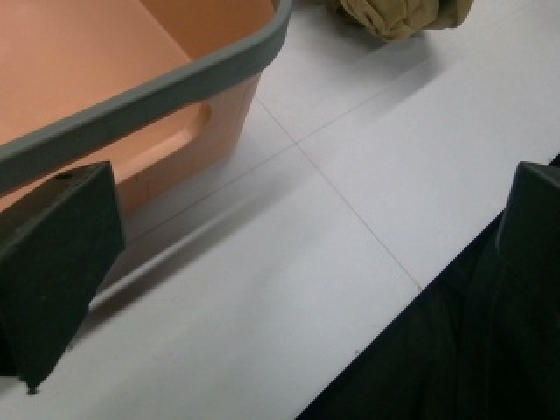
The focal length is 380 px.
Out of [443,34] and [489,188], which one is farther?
[443,34]

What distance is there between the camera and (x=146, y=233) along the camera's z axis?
182 millimetres

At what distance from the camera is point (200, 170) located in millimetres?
198

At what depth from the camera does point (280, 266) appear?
18.9 cm

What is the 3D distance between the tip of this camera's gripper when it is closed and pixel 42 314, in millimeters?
68

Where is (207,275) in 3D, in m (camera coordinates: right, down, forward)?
(-0.034, 0.031, 0.180)

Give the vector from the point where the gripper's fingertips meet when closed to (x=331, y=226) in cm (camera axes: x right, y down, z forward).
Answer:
(2.1, 1.4, 9.7)

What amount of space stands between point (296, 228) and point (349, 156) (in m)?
0.059

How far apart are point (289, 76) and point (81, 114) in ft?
0.537

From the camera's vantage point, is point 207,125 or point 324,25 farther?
point 324,25

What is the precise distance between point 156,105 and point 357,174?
0.136 m

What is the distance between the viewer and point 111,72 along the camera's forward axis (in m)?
0.213

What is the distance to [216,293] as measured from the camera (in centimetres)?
17.8

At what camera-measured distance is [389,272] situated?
20.1 cm

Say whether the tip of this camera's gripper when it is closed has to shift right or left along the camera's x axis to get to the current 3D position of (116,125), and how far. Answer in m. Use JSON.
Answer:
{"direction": "left", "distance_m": 0.053}

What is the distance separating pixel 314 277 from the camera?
0.626 ft

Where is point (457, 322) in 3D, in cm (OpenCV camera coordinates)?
(11.4, 7.3, 24.1)

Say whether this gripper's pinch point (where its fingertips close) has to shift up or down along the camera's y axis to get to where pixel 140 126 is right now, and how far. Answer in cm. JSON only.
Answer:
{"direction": "up", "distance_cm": 2.1}

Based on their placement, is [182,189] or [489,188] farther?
[489,188]

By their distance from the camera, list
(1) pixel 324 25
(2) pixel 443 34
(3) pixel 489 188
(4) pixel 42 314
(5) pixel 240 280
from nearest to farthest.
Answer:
(4) pixel 42 314
(5) pixel 240 280
(3) pixel 489 188
(1) pixel 324 25
(2) pixel 443 34

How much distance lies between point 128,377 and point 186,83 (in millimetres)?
120

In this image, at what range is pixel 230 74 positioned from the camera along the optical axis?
5.02 inches

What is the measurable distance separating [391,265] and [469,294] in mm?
82

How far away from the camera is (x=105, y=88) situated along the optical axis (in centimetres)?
20.8

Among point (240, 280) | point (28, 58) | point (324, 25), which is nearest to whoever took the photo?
point (240, 280)

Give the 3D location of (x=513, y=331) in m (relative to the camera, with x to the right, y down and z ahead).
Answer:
(0.146, 0.076, 0.233)

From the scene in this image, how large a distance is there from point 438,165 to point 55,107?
0.221 metres
